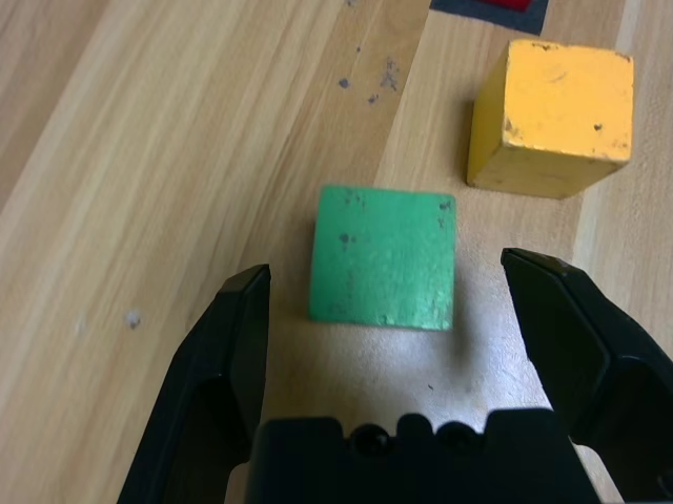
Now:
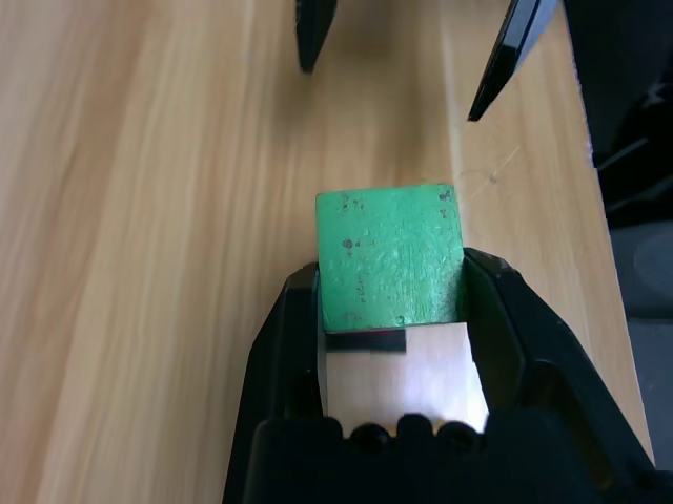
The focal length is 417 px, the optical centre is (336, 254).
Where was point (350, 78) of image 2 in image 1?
out of view
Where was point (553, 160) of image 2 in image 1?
out of view
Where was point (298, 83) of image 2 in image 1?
out of view
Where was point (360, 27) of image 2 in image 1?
out of view
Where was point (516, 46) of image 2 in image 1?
out of view
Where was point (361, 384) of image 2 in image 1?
[484, 59]
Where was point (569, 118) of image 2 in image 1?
out of view
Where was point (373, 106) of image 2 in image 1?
out of view
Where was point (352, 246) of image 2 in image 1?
moved
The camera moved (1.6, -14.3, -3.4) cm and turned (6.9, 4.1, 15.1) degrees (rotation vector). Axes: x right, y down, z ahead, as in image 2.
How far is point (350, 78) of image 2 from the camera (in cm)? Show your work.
Same point in image 1: out of view, so can't triangulate
Depth: about 28.5 cm
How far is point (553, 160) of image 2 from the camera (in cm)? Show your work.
Same point in image 1: out of view, so can't triangulate
Depth: about 26.4 cm
